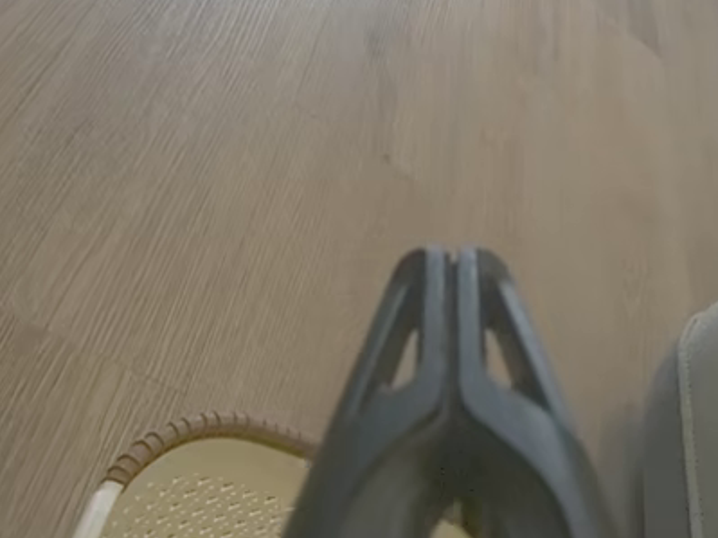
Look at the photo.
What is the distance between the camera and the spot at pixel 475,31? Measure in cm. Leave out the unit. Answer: 105
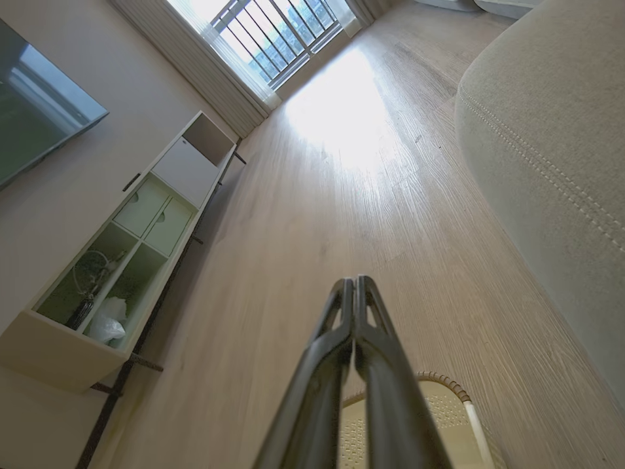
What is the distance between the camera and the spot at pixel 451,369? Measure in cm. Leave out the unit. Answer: 53
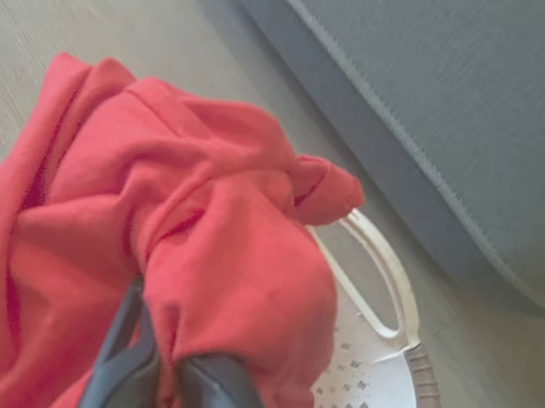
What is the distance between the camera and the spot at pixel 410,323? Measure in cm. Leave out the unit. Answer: 28
